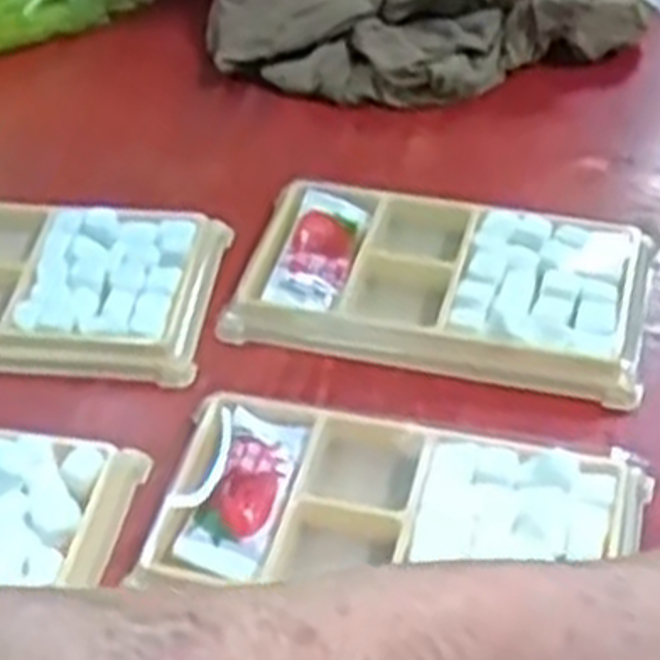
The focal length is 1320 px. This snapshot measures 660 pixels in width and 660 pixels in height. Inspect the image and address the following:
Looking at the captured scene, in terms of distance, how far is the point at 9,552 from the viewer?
1.227ft

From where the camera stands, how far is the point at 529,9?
0.538 meters

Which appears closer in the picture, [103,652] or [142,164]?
[103,652]

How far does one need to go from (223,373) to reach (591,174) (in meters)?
0.170

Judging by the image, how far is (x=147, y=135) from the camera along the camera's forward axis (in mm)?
531

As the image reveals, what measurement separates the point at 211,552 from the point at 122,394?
0.270 feet

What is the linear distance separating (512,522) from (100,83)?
28.7cm

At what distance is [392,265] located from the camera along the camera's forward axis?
0.456 meters

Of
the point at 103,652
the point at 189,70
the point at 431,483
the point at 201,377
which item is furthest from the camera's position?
the point at 189,70

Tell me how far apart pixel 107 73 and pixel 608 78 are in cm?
21.2

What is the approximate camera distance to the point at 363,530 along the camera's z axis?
382 mm

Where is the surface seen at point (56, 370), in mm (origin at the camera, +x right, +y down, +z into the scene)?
(-90, 13, 436)

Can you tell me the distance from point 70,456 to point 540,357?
0.149 metres

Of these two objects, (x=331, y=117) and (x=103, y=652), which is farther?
(x=331, y=117)

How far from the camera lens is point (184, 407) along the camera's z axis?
17.01 inches

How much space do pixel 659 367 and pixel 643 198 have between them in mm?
89

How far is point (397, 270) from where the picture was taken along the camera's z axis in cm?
45.6

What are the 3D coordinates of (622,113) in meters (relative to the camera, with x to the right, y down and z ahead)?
(0.117, -0.087, 0.532)

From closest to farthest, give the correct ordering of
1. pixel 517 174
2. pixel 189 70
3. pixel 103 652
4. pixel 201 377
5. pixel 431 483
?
pixel 103 652, pixel 431 483, pixel 201 377, pixel 517 174, pixel 189 70

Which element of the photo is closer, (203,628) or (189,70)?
(203,628)

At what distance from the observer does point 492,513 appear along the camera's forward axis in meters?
0.376

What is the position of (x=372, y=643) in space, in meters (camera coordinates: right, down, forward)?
(0.006, 0.049, 0.208)

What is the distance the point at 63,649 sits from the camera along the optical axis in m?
0.181
